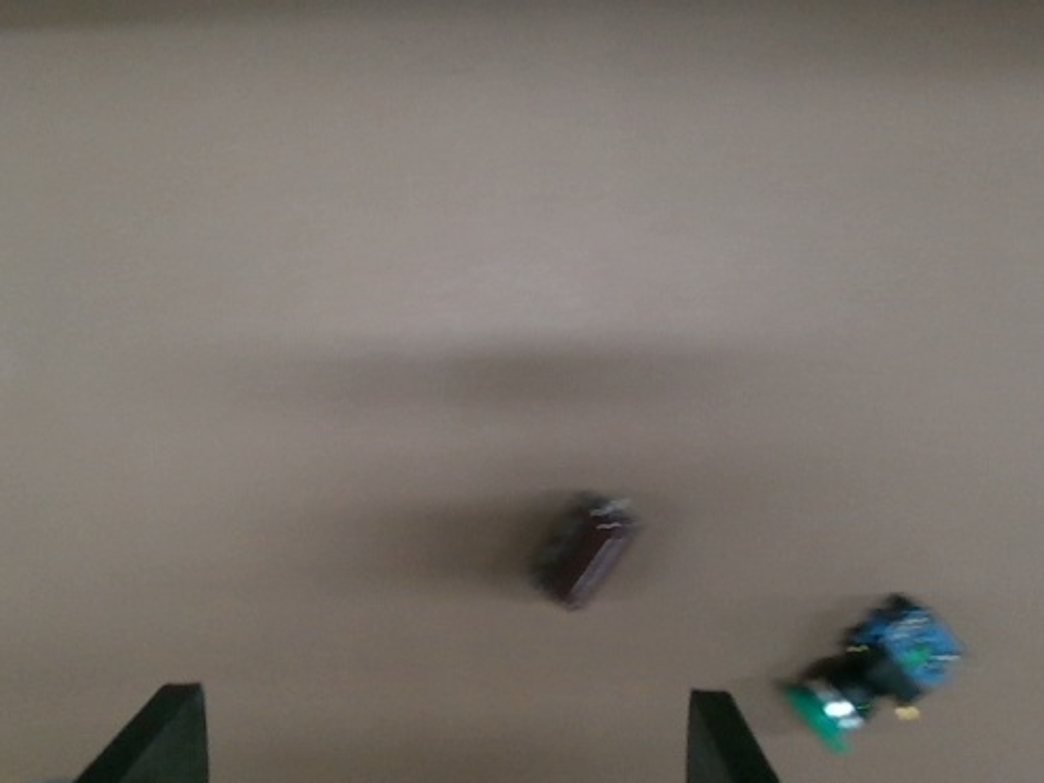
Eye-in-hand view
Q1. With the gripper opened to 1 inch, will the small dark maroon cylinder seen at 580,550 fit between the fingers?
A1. nope

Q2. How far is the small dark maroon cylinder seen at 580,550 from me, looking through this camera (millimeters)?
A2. 384 millimeters

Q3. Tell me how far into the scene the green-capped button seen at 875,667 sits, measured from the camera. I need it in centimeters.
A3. 38.9 centimeters

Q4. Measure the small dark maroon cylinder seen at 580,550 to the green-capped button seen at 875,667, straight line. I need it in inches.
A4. 6.0 inches

